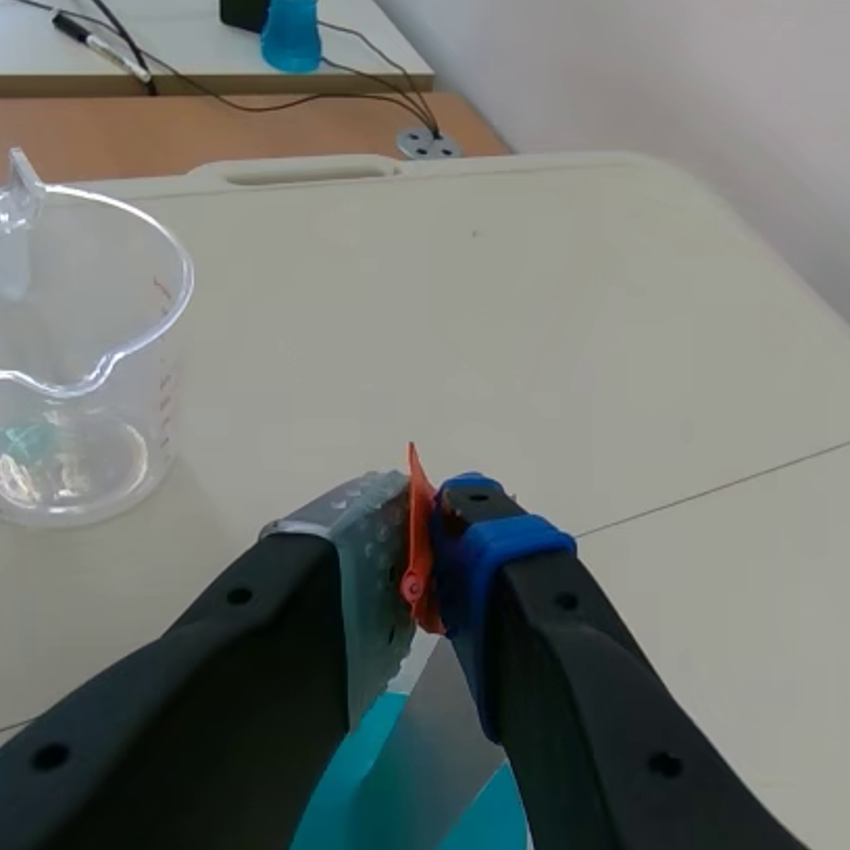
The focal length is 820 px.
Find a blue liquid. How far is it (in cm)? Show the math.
Location: (292, 44)
Edge pixels: (263, 32), (317, 32)
Apparent size = 317 - 263 = 54 px
True size ≈ 6.0 cm
Distance = focal length * true size / apparent size = 820 * 6.0 / 54 = 91.1 cm
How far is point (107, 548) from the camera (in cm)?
28.2
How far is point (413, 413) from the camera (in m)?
0.359
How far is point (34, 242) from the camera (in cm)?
27.0
